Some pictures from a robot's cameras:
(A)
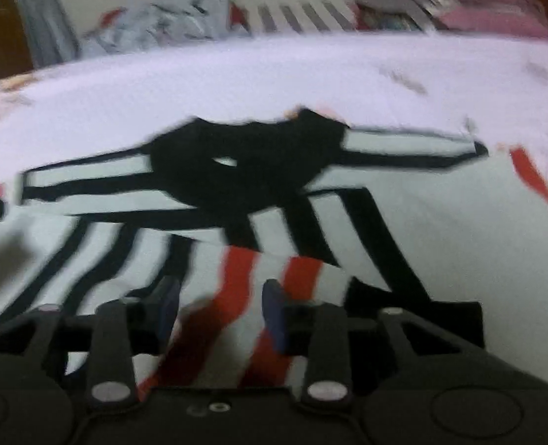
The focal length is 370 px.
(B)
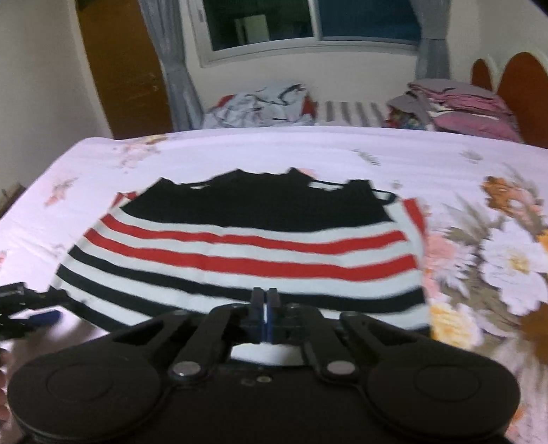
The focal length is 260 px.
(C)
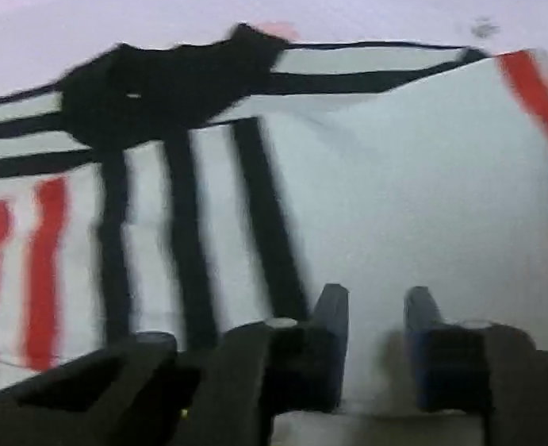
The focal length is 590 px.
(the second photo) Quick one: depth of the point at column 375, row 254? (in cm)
I'd estimate 24.8 centimeters.

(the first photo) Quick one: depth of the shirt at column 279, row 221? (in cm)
I'd estimate 22.5 centimeters.

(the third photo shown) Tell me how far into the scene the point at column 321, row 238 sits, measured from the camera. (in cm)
Somewhere near 24.9 centimeters.

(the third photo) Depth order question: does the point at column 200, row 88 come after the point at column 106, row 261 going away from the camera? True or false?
true

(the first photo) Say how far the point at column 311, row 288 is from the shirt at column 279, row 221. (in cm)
approx 5.5 centimeters

